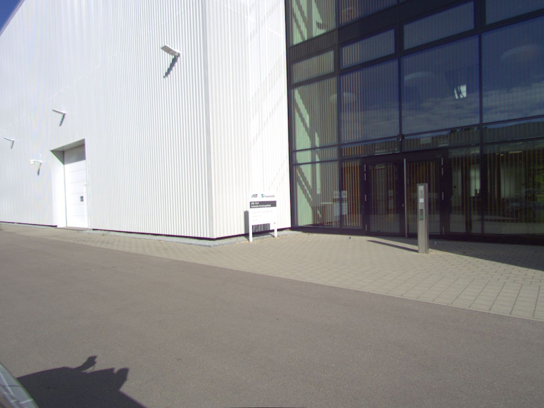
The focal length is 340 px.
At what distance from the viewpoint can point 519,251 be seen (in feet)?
25.3

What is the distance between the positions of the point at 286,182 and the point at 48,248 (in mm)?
8320

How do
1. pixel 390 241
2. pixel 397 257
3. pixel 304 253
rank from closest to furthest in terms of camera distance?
pixel 397 257
pixel 304 253
pixel 390 241

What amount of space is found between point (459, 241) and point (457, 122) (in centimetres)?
314

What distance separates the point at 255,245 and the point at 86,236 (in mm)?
8211

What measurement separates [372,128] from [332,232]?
3.66 meters

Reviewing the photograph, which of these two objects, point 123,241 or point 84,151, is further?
point 84,151

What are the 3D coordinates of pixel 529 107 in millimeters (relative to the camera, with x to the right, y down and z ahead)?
(6151, -2249, 8178)

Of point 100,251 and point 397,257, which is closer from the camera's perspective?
point 397,257

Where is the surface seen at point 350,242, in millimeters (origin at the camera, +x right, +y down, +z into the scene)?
(2155, 1035, 9397)

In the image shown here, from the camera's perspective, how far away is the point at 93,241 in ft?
39.8

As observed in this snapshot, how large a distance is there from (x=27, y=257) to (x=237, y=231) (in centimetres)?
585

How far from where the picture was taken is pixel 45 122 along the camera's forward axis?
65.0ft

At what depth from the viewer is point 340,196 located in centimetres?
1183

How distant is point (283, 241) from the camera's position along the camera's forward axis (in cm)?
1029

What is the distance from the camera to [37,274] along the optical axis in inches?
271

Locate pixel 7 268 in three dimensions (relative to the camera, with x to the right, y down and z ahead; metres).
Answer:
(-6.01, 1.43, 7.65)

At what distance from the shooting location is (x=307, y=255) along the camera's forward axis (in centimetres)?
765

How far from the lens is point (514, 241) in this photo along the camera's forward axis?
855 cm

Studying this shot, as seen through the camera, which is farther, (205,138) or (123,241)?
(123,241)

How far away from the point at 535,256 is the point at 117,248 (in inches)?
410

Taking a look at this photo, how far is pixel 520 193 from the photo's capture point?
8418 millimetres

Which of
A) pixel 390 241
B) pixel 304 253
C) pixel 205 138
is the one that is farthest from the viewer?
pixel 205 138
